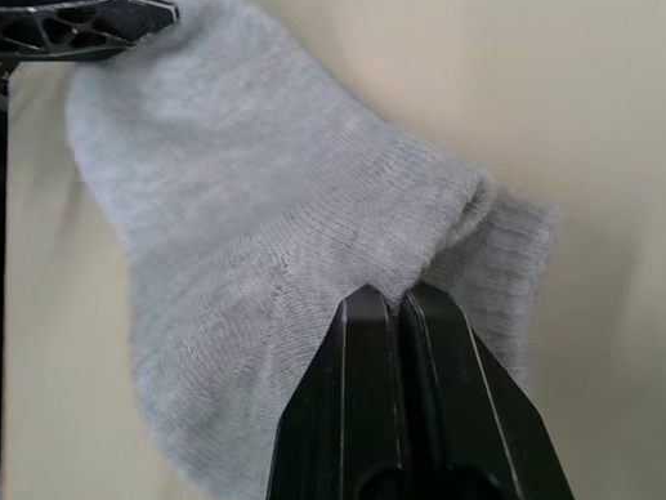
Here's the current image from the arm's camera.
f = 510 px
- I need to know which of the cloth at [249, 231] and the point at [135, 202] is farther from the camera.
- The point at [135, 202].
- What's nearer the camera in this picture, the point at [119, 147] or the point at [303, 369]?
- The point at [303, 369].
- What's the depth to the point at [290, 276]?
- 11.0 centimetres.
